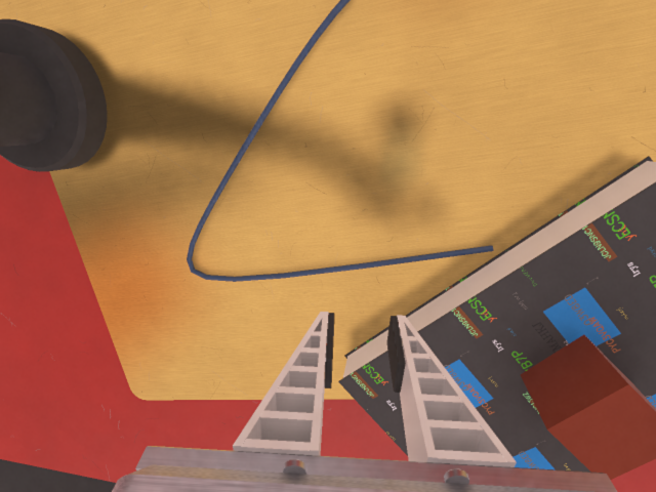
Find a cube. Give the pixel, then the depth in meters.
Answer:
[593, 409], 0.168 meters

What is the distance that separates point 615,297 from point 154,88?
0.293 meters

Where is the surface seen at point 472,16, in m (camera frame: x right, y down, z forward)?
(0.075, -0.119, 0.190)

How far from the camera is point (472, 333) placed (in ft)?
0.696

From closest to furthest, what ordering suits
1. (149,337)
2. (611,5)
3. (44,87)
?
(611,5), (44,87), (149,337)

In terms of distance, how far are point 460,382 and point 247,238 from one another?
16.6cm

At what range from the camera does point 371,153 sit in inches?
8.65

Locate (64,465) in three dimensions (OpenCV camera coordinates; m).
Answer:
(-0.266, 0.222, 0.367)

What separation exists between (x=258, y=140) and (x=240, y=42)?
0.056 meters

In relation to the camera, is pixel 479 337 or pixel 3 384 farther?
pixel 3 384

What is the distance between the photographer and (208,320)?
0.917 ft

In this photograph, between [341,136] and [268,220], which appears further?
[268,220]

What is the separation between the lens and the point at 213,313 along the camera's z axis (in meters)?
0.276

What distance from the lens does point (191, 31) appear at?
216 millimetres

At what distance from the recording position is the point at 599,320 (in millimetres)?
197

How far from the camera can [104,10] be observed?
222 mm

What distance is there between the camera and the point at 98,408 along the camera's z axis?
33.2 cm

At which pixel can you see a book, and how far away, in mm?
[536,318], 202 mm

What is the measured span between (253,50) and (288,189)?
8.3 cm
